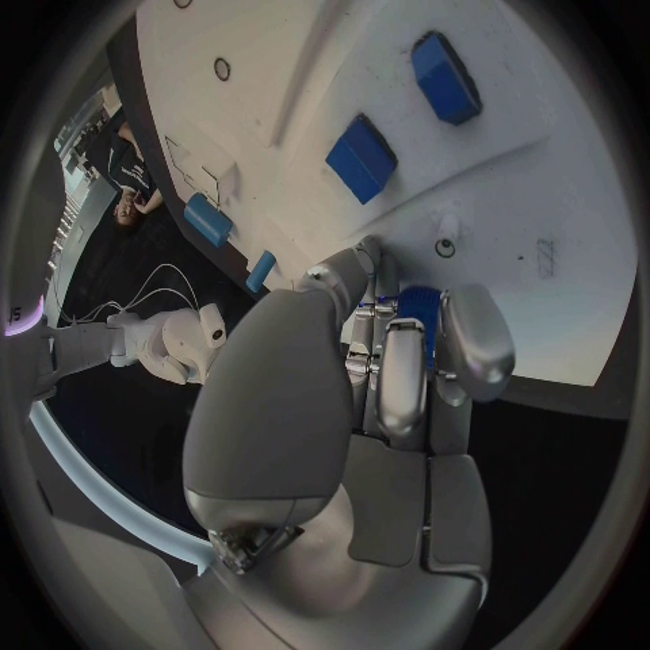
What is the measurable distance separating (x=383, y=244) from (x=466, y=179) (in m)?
0.067

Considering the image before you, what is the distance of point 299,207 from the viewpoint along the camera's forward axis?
0.417ft

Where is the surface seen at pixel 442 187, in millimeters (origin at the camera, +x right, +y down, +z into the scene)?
(56, -54, 68)

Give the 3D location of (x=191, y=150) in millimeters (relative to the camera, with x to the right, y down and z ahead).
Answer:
(-111, -115, 97)

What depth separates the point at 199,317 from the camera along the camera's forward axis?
0.875 ft

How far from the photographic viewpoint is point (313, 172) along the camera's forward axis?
0.094m

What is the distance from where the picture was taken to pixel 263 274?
183 mm

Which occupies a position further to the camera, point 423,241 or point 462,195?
point 423,241

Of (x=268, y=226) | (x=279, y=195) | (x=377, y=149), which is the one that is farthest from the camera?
(x=268, y=226)

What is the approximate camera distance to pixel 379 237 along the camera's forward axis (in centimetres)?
11.7

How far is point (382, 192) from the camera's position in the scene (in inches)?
3.28

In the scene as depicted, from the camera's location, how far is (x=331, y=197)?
0.104m

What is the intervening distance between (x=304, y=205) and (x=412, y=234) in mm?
77

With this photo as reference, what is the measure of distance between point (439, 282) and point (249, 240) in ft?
0.725

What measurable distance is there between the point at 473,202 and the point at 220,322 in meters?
0.318

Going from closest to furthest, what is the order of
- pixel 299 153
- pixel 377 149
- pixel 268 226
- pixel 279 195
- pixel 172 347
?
pixel 377 149 → pixel 299 153 → pixel 279 195 → pixel 268 226 → pixel 172 347

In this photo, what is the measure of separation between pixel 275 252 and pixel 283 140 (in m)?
0.108

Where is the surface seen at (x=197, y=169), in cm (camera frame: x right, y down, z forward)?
(-11.4, -10.9, 11.3)

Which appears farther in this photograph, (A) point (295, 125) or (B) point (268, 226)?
(B) point (268, 226)

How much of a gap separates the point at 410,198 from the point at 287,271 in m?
0.159

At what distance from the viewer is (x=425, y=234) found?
94 millimetres

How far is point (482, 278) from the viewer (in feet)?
0.294

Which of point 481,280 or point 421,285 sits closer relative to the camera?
point 481,280
